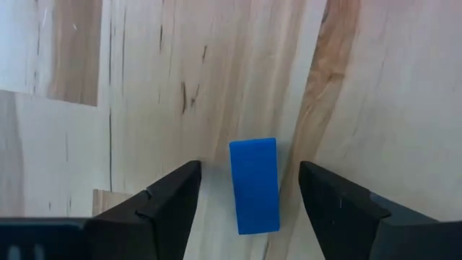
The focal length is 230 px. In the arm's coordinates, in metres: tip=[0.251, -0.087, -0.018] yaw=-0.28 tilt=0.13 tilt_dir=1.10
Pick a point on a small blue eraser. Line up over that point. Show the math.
Small blue eraser: at (254, 185)
Spot straight below the gripper: (254, 172)
Offset right in the image ≈ 0.000 m
Offset up in the image ≈ -0.006 m
Image right, in the arm's axes = (cos(yaw), sin(yaw)) = (cos(-0.28), sin(-0.28)) = (0.961, -0.276)
Image up, in the arm's axes = (-sin(yaw), cos(yaw)) = (0.276, 0.961)
Move = offset right · image right + offset up · image up = 0.000 · (0.961, -0.276) + (-0.006) · (0.276, 0.961) = (-0.002, -0.006) m
Target = tip + move = (0.251, -0.087) + (-0.002, -0.006) = (0.249, -0.093) m
Distance to move = √((-0.002)² + (-0.006)²) = 0.006 m
Lined up already (within 0.02 m)? 0.006 < 0.02, so yes
